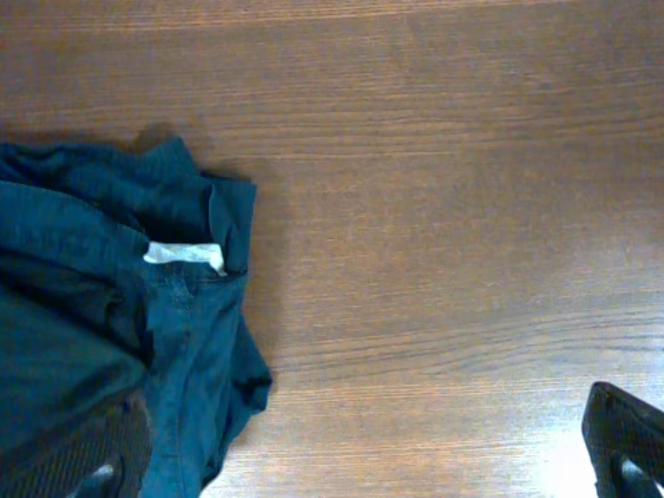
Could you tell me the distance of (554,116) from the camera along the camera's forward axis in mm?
321

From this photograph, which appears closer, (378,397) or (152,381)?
(152,381)

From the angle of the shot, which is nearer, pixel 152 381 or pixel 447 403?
pixel 152 381

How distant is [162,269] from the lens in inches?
11.43

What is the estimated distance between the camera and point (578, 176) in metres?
0.322

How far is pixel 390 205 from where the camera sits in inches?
13.33

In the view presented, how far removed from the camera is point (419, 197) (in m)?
0.336

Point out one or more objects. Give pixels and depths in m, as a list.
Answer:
- navy garment (80,318): 0.321 m

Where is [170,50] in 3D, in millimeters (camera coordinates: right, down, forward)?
(-120, -149, 348)

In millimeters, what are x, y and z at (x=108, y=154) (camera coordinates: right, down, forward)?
(-161, -69, 340)

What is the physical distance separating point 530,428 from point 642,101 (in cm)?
26.4

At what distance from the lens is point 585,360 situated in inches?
13.05

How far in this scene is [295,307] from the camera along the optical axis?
352 mm

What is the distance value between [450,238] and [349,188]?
85 mm

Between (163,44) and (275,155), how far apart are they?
0.387 feet

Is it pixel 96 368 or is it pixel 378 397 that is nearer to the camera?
pixel 96 368

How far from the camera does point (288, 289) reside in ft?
1.153

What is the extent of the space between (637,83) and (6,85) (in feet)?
1.565
